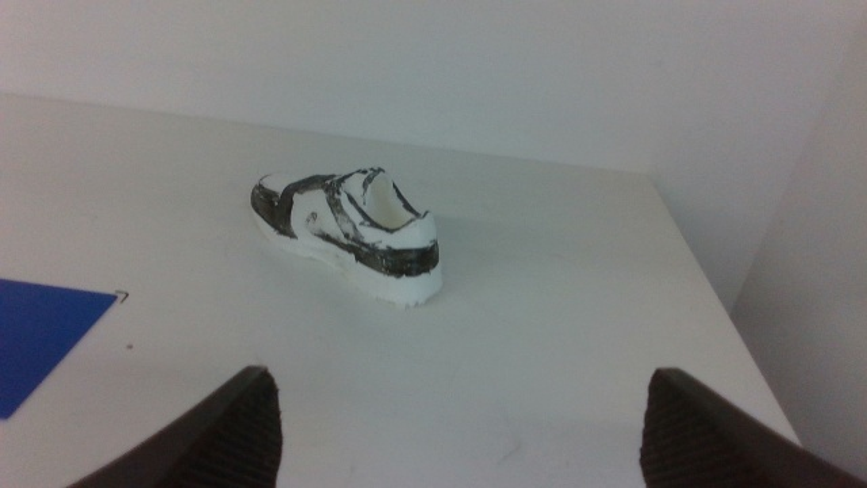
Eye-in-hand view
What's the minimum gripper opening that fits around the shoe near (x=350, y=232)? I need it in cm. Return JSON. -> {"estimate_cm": 7.8}
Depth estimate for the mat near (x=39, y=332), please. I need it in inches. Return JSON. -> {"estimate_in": 13.6}
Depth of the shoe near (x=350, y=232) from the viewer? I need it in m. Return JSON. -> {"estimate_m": 0.385}
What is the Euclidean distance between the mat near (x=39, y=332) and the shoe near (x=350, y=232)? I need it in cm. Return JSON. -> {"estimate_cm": 18.3}
